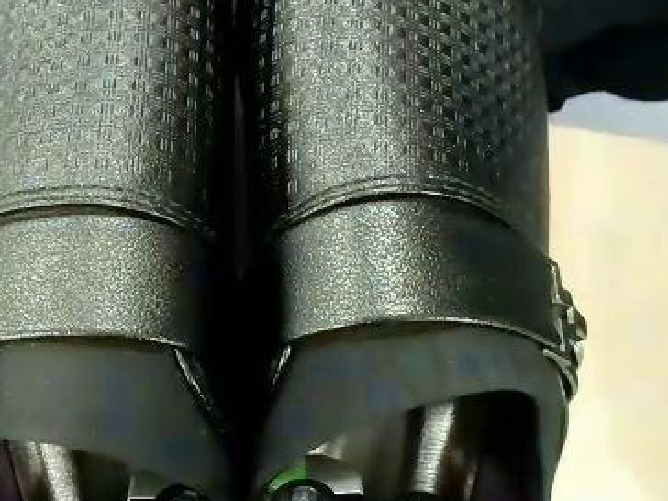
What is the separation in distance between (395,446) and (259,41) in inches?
3.48

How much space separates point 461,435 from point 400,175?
52 millimetres

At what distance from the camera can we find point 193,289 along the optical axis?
0.377 feet

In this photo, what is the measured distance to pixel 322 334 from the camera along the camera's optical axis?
0.11m

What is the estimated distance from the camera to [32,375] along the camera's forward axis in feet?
0.32

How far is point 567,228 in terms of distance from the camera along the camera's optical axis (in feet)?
1.18

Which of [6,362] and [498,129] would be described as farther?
[498,129]

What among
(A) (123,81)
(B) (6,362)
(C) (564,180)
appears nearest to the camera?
(B) (6,362)

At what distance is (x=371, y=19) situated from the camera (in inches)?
5.01

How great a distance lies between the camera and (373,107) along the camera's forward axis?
123mm

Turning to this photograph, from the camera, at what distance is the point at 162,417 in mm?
103

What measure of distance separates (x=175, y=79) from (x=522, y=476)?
0.338 feet

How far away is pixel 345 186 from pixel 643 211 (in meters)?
0.31

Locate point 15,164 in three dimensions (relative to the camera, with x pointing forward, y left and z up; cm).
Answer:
(11.0, 5.7, 1.6)

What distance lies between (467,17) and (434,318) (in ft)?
0.21

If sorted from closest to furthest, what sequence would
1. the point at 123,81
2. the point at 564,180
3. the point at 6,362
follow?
the point at 6,362
the point at 123,81
the point at 564,180

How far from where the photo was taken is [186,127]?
12.3cm

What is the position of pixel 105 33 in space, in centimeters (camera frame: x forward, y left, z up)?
(12.0, 4.4, 4.2)

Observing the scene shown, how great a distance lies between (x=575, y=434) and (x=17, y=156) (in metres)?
0.32

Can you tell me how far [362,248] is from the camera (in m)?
0.12

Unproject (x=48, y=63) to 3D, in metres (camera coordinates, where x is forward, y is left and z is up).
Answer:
(0.116, 0.054, 0.036)

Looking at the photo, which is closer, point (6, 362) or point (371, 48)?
point (6, 362)
